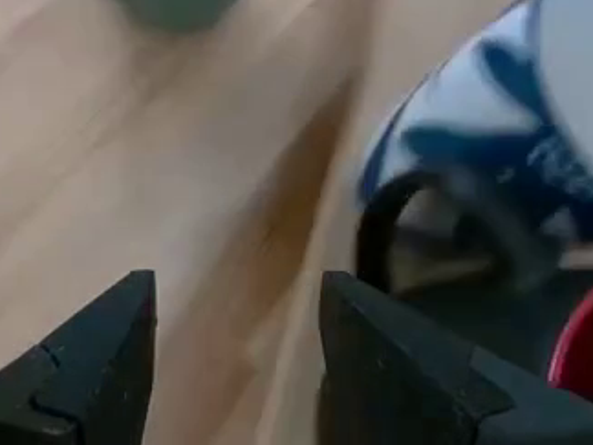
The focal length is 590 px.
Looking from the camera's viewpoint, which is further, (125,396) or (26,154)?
(26,154)

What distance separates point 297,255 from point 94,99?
12.4 centimetres

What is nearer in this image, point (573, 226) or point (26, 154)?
point (573, 226)

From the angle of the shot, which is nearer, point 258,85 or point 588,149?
point 588,149

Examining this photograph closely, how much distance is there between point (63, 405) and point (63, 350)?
13mm

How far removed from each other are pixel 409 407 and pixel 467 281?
0.140 m

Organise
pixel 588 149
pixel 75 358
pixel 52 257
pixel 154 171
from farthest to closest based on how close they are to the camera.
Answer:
pixel 154 171 > pixel 52 257 > pixel 588 149 > pixel 75 358

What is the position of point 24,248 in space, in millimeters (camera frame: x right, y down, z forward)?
(-115, 11, 237)

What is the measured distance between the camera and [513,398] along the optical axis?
68 millimetres

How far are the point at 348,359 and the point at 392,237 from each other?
0.434 feet

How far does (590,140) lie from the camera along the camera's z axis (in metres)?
0.179

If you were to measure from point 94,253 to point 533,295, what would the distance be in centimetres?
16.9

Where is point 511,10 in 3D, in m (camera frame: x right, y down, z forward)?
(0.065, -0.065, 0.192)

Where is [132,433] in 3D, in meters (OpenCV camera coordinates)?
(-0.023, 0.029, 0.080)

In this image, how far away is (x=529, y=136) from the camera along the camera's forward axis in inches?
7.11

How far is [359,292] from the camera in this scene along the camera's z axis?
0.098 meters

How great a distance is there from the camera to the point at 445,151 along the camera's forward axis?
0.666 ft

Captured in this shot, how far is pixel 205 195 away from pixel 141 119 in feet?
0.156

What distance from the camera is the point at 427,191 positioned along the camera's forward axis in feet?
0.693

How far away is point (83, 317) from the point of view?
8.0cm

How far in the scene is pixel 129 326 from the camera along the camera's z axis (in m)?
0.078

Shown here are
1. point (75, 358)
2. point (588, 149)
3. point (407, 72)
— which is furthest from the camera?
point (407, 72)

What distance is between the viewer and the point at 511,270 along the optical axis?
19.6cm
